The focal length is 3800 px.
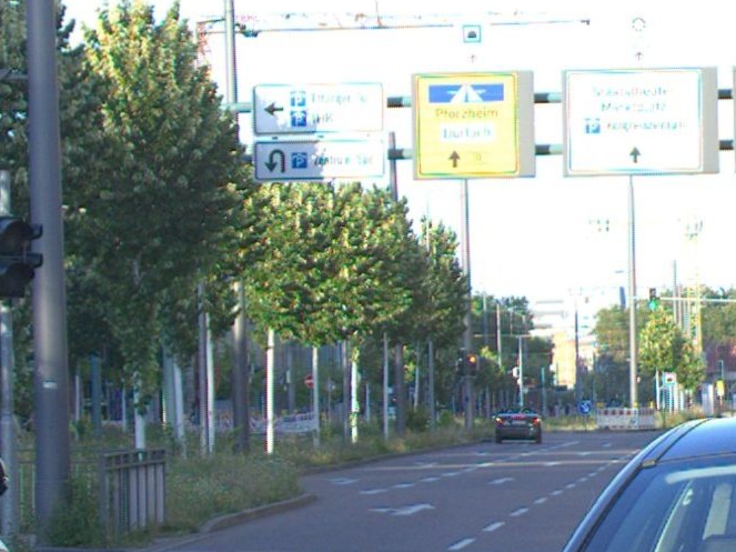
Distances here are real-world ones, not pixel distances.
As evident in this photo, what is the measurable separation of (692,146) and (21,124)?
2490 cm

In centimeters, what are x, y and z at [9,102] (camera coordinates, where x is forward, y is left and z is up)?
(4518, 420, 201)

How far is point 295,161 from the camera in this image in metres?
68.7

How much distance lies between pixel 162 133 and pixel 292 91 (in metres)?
13.6

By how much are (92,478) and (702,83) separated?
103ft

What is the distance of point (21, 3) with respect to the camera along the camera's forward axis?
4557 centimetres

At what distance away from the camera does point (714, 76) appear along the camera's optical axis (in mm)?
68018

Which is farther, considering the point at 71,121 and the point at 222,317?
the point at 222,317

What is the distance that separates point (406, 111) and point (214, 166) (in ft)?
43.5

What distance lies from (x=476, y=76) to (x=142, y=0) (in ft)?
42.9

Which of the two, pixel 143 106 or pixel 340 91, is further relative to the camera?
pixel 340 91

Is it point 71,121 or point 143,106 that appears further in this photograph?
point 143,106

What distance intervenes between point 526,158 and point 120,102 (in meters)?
23.3

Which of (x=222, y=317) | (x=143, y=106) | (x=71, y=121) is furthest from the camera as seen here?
(x=222, y=317)

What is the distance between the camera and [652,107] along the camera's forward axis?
68109mm

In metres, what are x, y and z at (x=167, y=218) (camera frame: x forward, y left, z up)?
(55.85, 2.92, 0.83)

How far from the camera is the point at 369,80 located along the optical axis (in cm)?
6864

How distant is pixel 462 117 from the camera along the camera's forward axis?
68.4m

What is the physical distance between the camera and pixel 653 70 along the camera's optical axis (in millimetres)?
68102

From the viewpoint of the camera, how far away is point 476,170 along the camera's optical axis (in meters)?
68.5

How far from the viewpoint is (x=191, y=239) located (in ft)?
183

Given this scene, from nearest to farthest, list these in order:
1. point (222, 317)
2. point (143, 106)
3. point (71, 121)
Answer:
point (71, 121), point (143, 106), point (222, 317)

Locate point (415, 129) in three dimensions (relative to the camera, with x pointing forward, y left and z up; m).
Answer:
(68.55, -0.87, 2.61)
